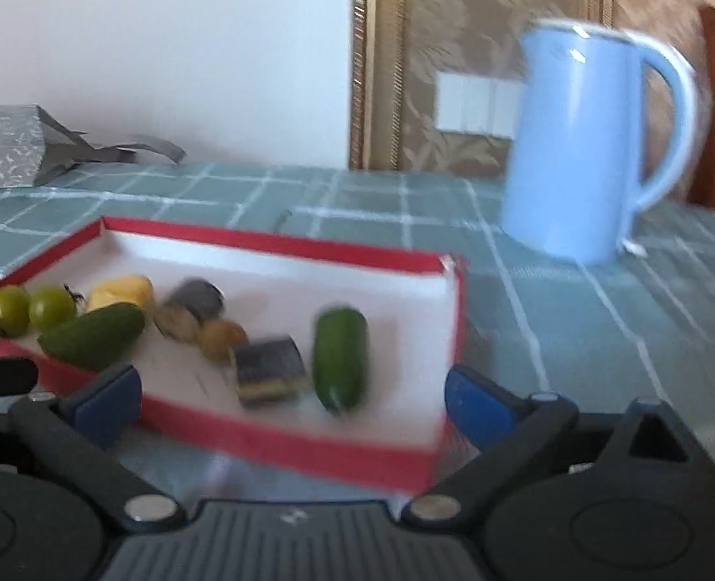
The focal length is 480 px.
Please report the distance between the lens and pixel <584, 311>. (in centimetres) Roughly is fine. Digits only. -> 37
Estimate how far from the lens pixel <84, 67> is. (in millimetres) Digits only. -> 750
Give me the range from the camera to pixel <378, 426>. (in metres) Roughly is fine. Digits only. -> 0.25
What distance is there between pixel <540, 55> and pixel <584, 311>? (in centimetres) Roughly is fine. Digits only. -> 25
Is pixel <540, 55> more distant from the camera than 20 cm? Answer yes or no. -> yes
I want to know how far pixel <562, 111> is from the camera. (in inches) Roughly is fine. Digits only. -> 16
